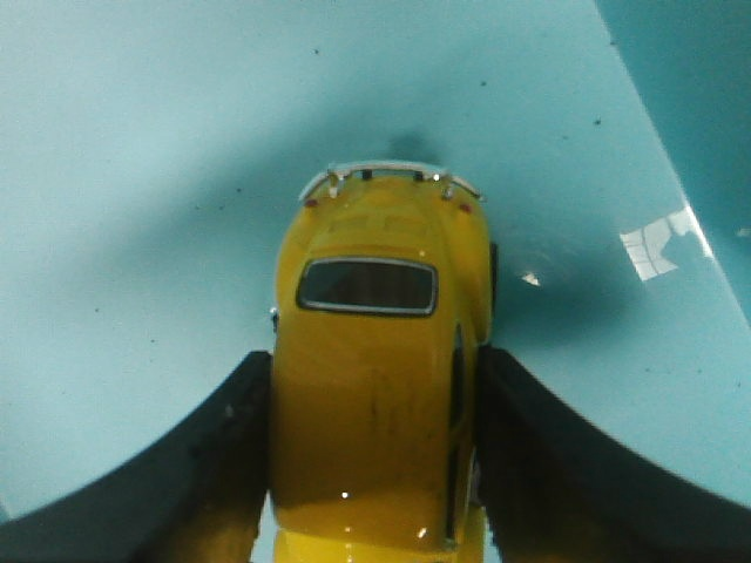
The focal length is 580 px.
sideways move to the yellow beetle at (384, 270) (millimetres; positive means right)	+2
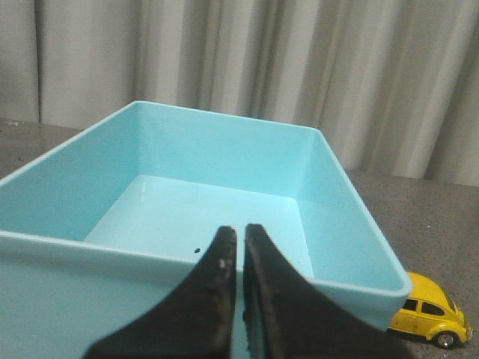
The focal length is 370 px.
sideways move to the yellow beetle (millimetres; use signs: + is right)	+155
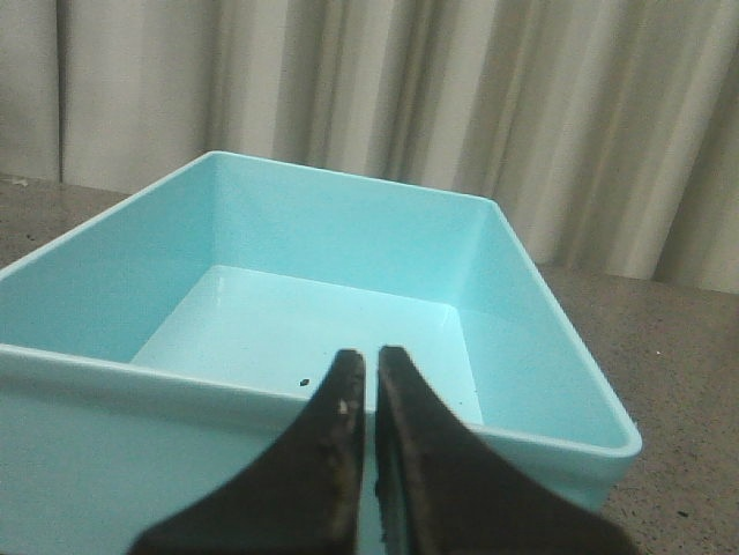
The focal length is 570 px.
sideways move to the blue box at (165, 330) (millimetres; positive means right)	-134
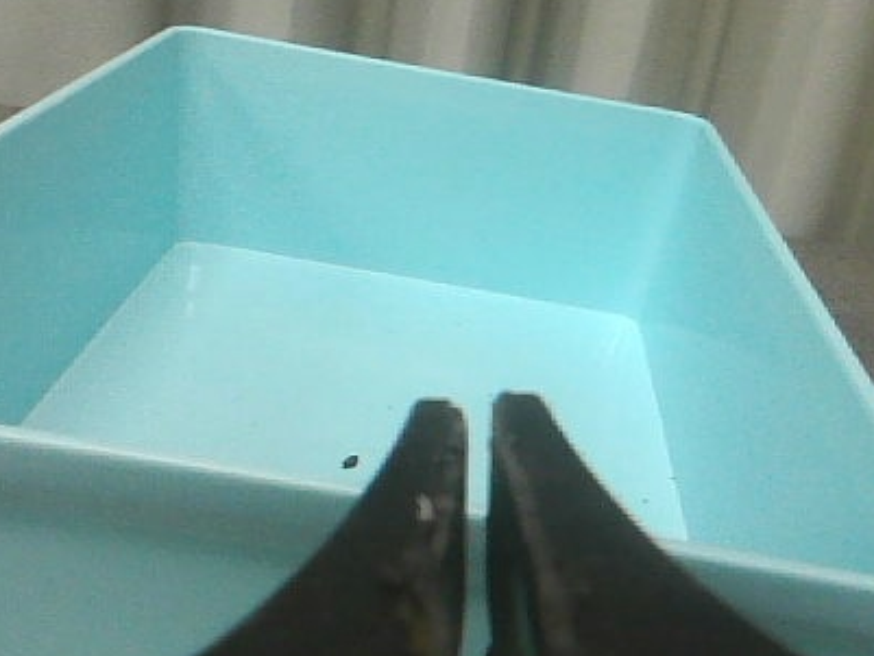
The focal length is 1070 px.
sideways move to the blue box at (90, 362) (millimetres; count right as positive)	-135
